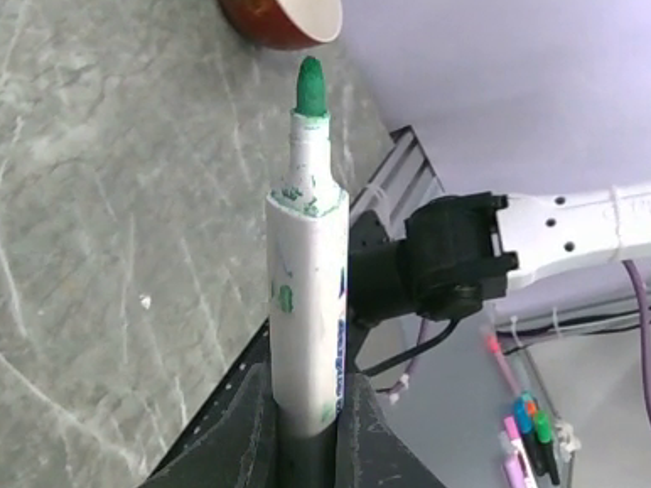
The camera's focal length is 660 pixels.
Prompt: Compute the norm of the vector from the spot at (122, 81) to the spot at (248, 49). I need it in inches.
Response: Straight line: 6.2 in.

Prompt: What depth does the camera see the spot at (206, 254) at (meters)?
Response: That's 0.453 m.

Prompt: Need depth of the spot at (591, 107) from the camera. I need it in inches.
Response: Approximately 28.0 in.

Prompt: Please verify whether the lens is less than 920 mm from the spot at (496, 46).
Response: yes

